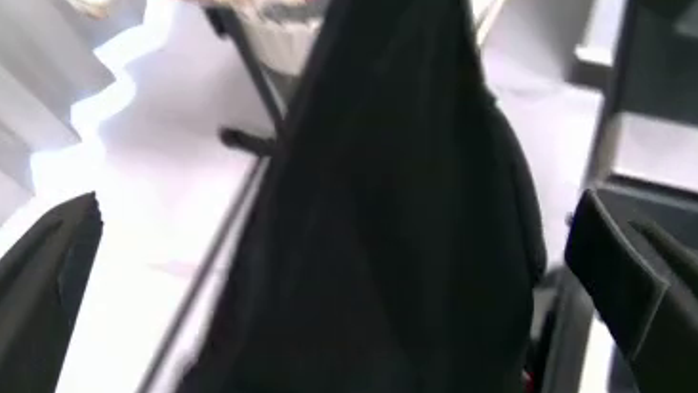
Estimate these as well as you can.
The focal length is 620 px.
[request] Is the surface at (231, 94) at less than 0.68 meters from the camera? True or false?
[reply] false
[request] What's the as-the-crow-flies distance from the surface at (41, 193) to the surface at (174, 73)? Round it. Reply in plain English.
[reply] The real-world distance between the surface at (41, 193) and the surface at (174, 73) is approximately 0.5 meters.
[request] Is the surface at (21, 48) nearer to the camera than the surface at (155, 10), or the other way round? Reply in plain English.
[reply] For the surface at (155, 10) versus the surface at (21, 48), closer to the camera is the surface at (21, 48).
